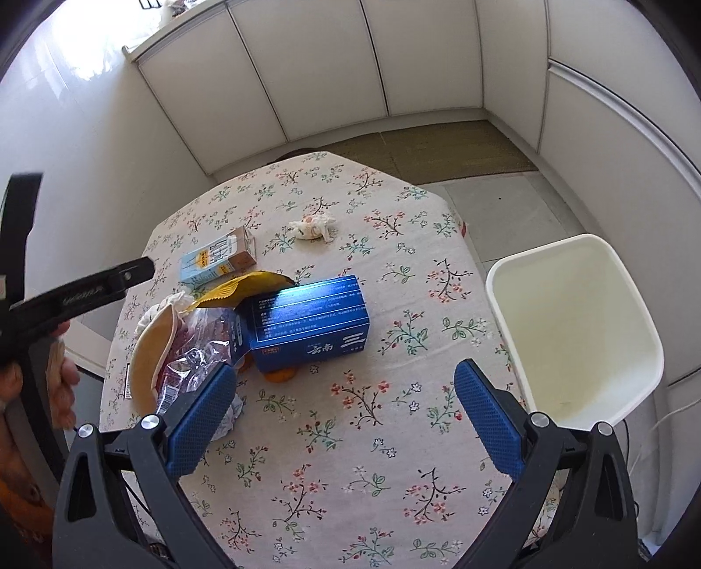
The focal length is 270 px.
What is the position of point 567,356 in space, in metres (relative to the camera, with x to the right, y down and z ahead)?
(0.407, 0.124, 0.360)

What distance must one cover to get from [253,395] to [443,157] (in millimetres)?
882

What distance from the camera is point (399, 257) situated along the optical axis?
0.305 metres

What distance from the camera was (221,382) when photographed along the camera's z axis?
0.092 m

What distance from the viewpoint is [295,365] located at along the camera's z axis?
0.244 metres

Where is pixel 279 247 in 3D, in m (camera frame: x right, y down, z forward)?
(-0.091, -0.058, 0.365)

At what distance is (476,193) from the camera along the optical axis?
678 millimetres

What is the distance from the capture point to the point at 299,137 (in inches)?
36.27

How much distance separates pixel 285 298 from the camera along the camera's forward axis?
0.792ft

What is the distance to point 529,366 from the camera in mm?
383

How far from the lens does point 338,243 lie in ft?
1.120

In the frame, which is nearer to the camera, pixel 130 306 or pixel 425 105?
pixel 130 306

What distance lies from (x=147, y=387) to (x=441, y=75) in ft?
3.760

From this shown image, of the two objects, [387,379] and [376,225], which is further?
[376,225]

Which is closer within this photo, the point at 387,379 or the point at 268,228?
the point at 387,379

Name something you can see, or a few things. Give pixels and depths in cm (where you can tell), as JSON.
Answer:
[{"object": "blue box", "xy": [307, 324], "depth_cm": 22.7}, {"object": "table", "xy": [351, 438], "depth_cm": 21.8}, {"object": "cream bin", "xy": [578, 324]}]

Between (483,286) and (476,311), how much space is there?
0.032 meters

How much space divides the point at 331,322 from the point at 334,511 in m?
0.178
